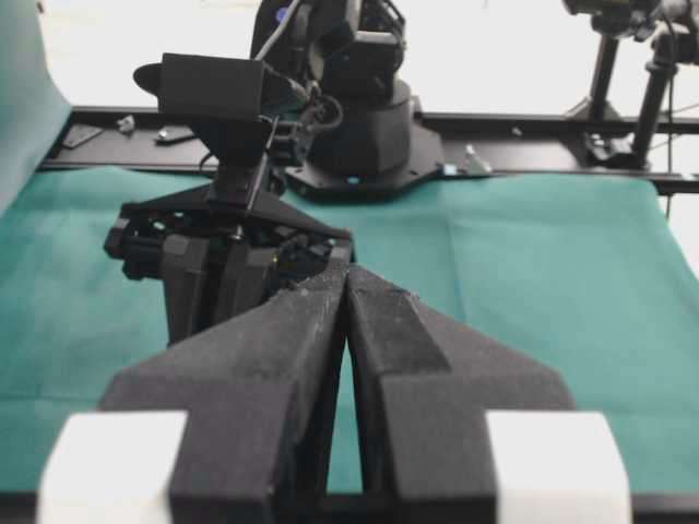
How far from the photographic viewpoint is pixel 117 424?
0.055 metres

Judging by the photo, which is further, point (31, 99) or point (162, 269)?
point (31, 99)

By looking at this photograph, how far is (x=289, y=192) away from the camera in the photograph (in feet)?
2.168

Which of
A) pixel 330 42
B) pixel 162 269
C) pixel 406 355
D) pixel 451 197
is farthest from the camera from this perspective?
pixel 451 197

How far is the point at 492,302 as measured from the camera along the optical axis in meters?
0.528

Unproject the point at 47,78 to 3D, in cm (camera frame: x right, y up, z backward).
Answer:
(-29.8, 18.5, -71.3)

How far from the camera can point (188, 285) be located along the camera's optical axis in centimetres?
33.1

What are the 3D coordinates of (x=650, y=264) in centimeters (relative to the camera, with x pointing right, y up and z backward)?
(26.0, -0.6, -57.5)

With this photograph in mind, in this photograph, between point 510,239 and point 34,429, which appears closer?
point 34,429

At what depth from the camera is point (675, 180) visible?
0.700 m

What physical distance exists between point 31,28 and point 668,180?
639 millimetres

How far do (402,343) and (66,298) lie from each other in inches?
19.68

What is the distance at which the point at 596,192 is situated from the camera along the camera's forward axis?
659mm

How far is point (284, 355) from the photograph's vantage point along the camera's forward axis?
6.9 centimetres

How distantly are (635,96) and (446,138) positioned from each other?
0.973 ft

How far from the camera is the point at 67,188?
646 millimetres

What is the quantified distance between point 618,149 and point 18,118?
0.600m

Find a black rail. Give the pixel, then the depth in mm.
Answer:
(524, 124), 777 mm
